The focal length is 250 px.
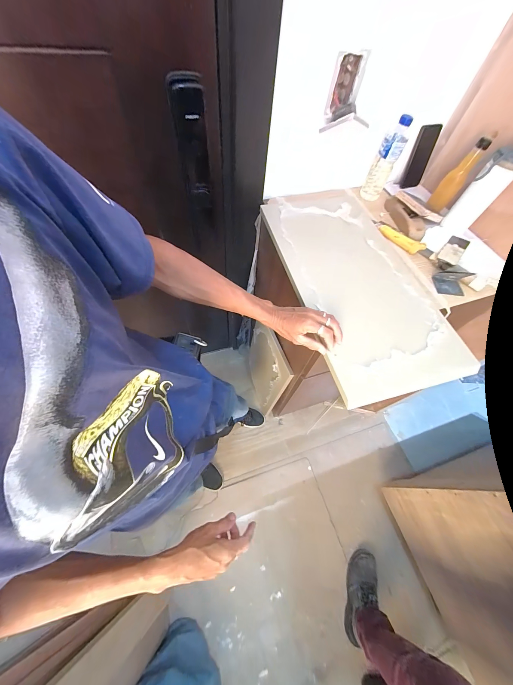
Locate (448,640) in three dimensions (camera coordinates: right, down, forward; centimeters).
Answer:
(72.2, 112.1, 92.8)

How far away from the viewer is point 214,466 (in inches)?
51.15

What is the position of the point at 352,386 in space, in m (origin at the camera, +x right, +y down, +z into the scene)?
(0.185, 0.084, 0.477)

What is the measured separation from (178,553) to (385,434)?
1.354 m

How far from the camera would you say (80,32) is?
459 millimetres

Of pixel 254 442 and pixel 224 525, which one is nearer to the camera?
pixel 224 525

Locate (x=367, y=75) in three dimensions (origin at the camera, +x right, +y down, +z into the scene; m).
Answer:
(0.312, -0.746, 0.691)

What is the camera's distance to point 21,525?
16.4 cm

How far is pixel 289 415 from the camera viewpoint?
1.462m

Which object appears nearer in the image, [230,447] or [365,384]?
[365,384]

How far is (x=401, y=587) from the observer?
101.9 centimetres

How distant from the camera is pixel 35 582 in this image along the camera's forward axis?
0.305 meters

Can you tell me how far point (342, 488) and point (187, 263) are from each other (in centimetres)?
133.5

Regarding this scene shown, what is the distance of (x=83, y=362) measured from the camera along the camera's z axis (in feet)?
0.590

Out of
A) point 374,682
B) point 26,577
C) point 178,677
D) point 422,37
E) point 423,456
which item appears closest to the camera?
point 26,577

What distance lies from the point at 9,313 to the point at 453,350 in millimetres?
689

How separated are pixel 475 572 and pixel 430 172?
1.328m

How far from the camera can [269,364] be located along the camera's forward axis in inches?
60.44

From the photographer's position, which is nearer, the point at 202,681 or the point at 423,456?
the point at 202,681

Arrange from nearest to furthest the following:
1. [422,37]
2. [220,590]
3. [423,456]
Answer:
[422,37] < [220,590] < [423,456]

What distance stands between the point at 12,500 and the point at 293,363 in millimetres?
790

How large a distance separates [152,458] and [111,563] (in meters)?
0.201

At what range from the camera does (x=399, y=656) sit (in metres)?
0.683
